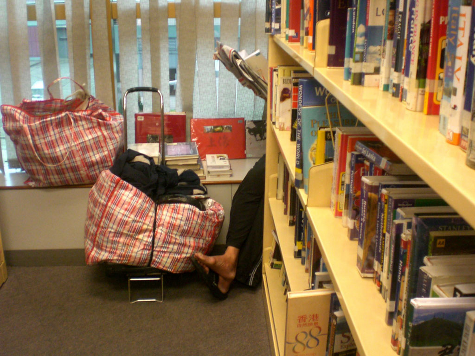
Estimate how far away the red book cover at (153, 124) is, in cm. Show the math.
Endpoints: (134, 128), (186, 128)
Actual size ≈ 30.3 cm
Size in the image = 186 - 134 = 52 px
Focal length ≈ 470 px
Depth = focal length · actual size / size in the image = 470 · 30.3 / 52 = 273.9 cm
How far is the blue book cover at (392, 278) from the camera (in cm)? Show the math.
Endpoints: (407, 218), (386, 324)
Actual size ≈ 17.4 cm
Size in the image = √((407 - 386)² + (324 - 218)²) = 108 px
Depth = focal length · actual size / size in the image = 470 · 17.4 / 108 = 75.7 cm
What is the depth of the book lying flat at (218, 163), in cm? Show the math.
Endpoints: (206, 162), (229, 162)
Actual size ≈ 12.8 cm
Size in the image = 229 - 206 = 23 px
Depth = focal length · actual size / size in the image = 470 · 12.8 / 23 = 261.6 cm
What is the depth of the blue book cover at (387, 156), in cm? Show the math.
Endpoints: (356, 142), (415, 174)
Actual size ≈ 12.9 cm
Size in the image = √((415 - 356)² + (174 - 142)²) = 67 px
Depth = focal length · actual size / size in the image = 470 · 12.9 / 67 = 90.5 cm
